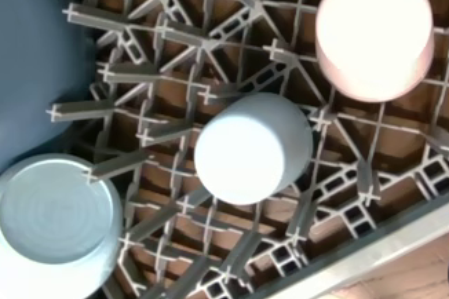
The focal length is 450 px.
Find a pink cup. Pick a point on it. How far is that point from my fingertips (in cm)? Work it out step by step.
Where the fingertips would meet: pixel (221, 269), depth ≈ 9.5 cm
Pink cup: pixel (375, 39), depth ≈ 22.9 cm
Forward = object depth - fingertip depth = 22.9 - 9.5 = 13.4 cm
Right of the fingertips ≈ 7.8 cm
Down from the fingertips ≈ -6.9 cm
Distance = sqrt(forward^2 + right^2 + down^2) = sqrt(13.4^2 + 7.8^2 + (-6.9)^2) = 17.0 cm
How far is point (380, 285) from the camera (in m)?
0.351
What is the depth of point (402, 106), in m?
0.338
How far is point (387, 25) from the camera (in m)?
0.227
